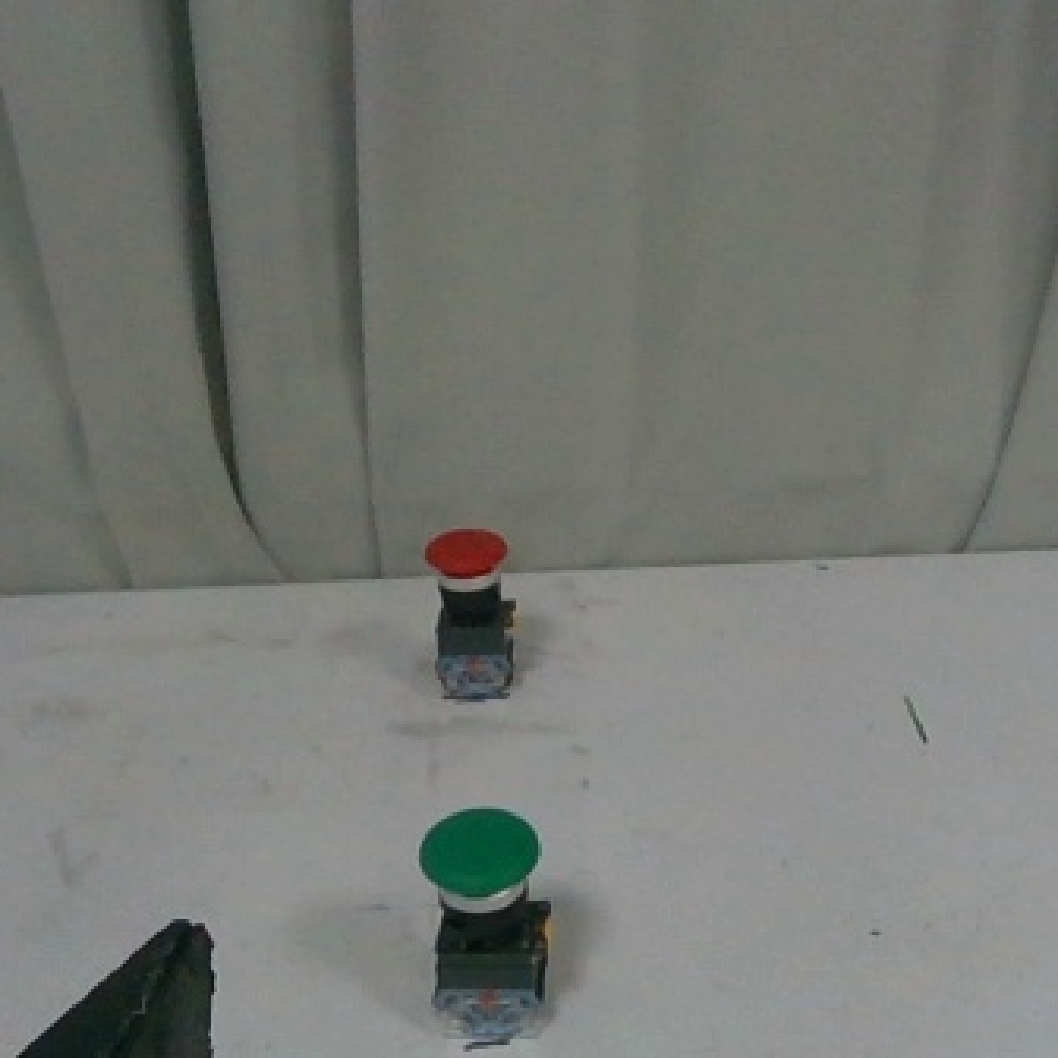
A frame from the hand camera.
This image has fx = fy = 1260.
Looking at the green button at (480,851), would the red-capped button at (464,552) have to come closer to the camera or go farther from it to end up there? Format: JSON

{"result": "closer"}

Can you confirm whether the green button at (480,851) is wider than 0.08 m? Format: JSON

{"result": false}

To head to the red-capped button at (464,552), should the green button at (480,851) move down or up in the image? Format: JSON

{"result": "up"}

